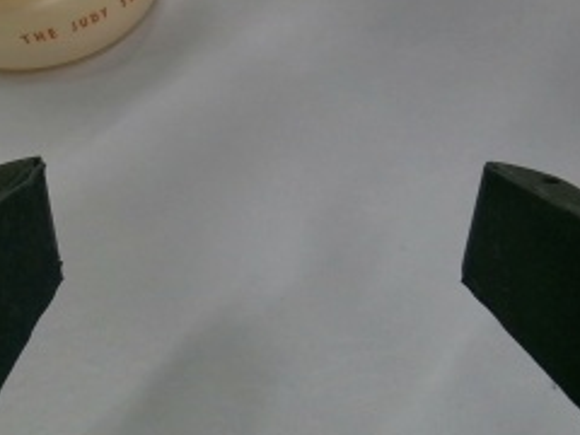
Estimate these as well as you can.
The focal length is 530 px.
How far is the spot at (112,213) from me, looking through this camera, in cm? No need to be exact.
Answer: Approx. 16 cm
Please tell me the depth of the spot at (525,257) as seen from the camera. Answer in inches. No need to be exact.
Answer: Approx. 4 in
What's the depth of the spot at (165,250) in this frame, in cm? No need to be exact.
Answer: Approx. 16 cm
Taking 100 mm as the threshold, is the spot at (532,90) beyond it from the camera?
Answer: Yes
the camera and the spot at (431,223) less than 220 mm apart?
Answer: Yes
